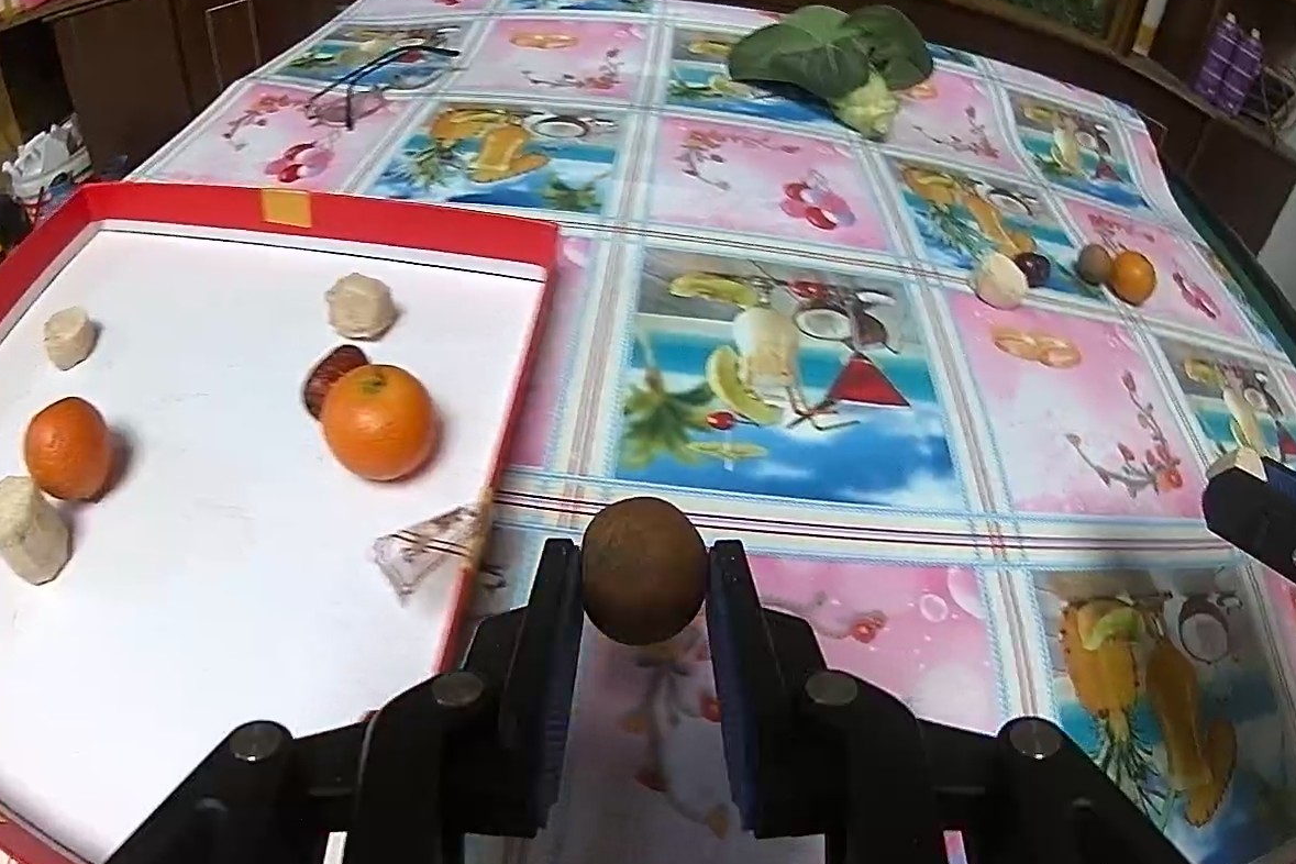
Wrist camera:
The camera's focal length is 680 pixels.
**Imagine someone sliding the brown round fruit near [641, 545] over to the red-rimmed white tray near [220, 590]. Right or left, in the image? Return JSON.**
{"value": "left"}

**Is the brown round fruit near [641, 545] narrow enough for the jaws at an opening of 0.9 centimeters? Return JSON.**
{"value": false}

